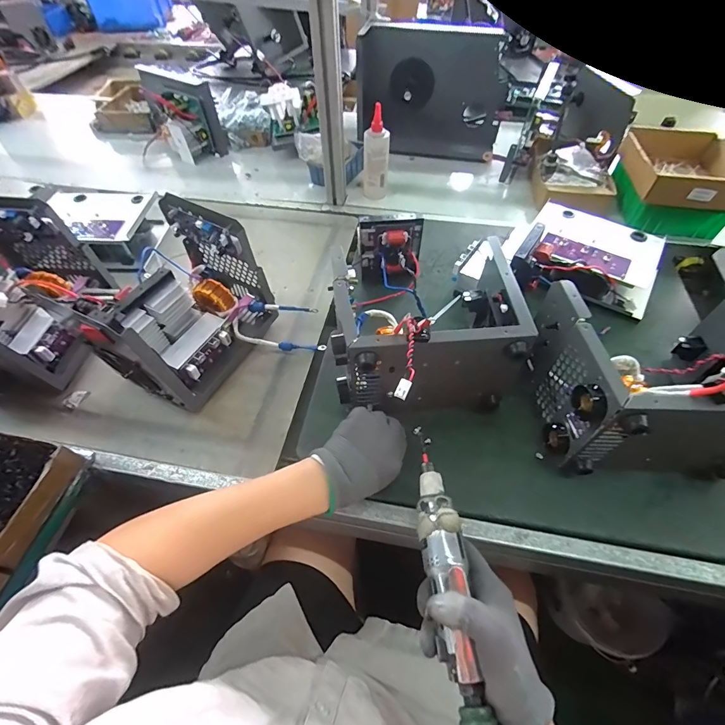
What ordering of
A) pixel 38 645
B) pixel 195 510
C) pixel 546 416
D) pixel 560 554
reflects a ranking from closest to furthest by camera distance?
pixel 38 645, pixel 195 510, pixel 560 554, pixel 546 416

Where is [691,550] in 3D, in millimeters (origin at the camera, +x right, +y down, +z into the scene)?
(362, 207, 409)

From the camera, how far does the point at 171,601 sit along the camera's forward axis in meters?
0.331

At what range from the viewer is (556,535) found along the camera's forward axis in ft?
1.385

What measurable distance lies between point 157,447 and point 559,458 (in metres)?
0.517

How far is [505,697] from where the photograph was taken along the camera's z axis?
0.282 m

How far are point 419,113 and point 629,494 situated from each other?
92.9cm

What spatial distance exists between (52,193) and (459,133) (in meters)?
0.922

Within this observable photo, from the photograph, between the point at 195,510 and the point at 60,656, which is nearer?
the point at 60,656

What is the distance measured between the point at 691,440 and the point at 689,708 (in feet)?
2.640

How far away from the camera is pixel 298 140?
31.86 inches

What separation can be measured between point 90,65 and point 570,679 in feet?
9.006

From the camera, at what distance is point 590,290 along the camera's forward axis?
610 millimetres

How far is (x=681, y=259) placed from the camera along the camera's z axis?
0.734 m

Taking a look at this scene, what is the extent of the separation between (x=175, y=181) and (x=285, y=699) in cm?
109.3

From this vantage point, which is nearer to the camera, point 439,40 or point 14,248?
point 14,248

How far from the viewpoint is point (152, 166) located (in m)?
0.975

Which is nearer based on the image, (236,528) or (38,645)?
(38,645)

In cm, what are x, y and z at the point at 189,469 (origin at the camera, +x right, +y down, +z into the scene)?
(-22.1, 13.7, 47.4)

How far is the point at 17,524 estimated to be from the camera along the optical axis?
405mm

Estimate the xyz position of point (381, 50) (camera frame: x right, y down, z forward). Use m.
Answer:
(0.043, -0.710, 0.846)

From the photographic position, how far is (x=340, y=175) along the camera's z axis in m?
0.802

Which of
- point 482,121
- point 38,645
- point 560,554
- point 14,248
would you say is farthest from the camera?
point 482,121
